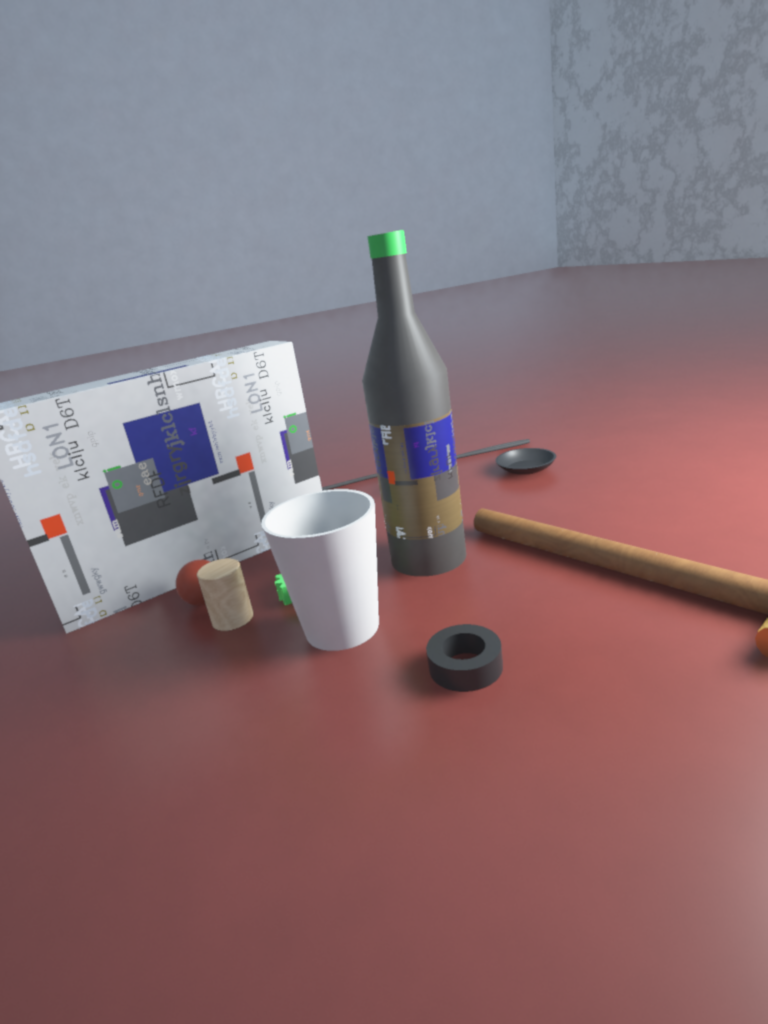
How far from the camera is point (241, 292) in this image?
3.401 m

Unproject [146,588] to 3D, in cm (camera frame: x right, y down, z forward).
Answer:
(-24.0, 7.7, 61.5)

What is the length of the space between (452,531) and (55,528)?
0.363 m

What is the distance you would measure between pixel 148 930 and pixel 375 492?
559 millimetres

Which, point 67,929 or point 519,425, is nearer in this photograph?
point 67,929

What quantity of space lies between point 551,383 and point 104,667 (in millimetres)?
960

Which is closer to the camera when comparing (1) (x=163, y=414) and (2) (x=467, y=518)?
(1) (x=163, y=414)

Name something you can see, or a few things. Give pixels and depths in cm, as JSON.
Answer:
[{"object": "bottle", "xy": [411, 425], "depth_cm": 52.0}, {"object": "cup", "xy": [328, 564], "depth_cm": 45.0}]

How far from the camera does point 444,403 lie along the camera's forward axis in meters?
0.529

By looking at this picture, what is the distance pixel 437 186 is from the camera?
3593 millimetres

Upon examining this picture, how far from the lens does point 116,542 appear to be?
586mm

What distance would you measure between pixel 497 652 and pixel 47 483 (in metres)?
0.414

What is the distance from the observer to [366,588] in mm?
479

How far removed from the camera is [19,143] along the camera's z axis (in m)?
2.848

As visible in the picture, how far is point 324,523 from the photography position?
523mm

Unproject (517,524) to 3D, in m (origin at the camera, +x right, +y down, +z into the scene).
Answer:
(0.132, 0.012, 0.599)

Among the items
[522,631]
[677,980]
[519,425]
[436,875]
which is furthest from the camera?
[519,425]

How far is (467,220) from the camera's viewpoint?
372.3 cm
